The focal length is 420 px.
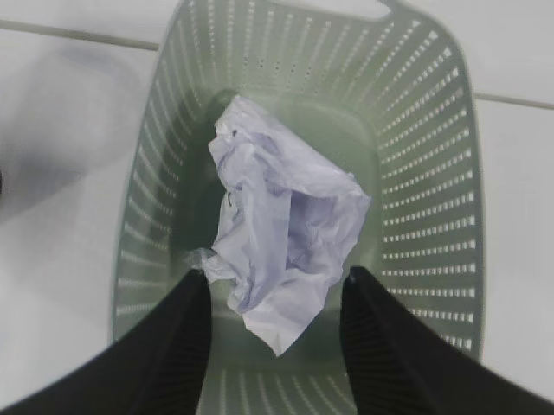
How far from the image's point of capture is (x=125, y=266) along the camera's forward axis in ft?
0.565

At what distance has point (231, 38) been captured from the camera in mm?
242

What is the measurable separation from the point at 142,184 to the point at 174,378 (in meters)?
0.119

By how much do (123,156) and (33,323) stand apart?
10.6 centimetres

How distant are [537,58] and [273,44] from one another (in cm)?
22.9

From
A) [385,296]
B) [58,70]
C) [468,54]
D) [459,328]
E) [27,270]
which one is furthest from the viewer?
[468,54]

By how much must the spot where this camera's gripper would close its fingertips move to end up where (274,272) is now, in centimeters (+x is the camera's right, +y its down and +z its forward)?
(-0.1, 1.3, 7.9)

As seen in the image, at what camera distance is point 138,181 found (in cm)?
18.0

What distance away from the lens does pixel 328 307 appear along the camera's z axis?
0.848 ft

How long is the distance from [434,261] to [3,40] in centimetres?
29.4

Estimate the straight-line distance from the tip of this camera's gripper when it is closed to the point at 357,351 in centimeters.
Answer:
3.1

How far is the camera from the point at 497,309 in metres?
0.281

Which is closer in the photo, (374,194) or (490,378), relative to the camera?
(490,378)

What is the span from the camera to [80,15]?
288 millimetres

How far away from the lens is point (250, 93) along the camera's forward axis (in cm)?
28.5

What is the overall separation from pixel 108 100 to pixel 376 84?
0.171 m

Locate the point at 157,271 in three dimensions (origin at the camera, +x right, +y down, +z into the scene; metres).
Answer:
(-0.065, 0.043, 0.227)

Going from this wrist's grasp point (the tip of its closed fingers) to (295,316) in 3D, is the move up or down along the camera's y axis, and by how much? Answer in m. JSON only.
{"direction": "down", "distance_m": 0.035}

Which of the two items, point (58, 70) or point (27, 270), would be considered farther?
point (58, 70)

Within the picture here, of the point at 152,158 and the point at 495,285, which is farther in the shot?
the point at 495,285

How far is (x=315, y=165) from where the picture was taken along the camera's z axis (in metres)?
0.223

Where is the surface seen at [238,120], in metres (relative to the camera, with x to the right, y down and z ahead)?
(-0.021, -0.036, 0.220)

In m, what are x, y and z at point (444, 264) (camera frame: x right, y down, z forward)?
(0.082, 0.036, 0.210)

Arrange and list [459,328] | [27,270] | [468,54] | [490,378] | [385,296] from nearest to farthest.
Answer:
[490,378]
[385,296]
[459,328]
[27,270]
[468,54]

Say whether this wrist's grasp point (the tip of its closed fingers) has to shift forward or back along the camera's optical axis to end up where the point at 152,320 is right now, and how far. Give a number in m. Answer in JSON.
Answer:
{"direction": "back", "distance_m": 0.033}

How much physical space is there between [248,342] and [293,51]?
17.4 cm

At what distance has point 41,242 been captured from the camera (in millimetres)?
245
